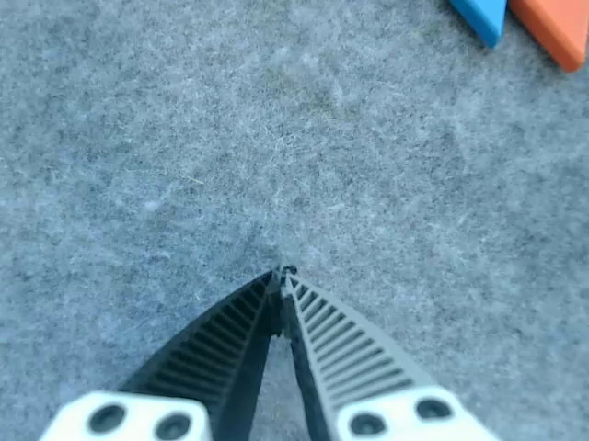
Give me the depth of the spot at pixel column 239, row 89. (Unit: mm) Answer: 138 millimetres
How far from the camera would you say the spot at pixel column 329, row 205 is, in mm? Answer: 133 millimetres
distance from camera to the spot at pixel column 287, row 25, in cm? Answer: 13.9 centimetres
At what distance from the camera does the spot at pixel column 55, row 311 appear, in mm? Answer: 136 millimetres
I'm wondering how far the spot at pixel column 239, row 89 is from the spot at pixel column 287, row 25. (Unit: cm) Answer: 2.7 centimetres
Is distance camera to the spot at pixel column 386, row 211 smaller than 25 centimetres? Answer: Yes
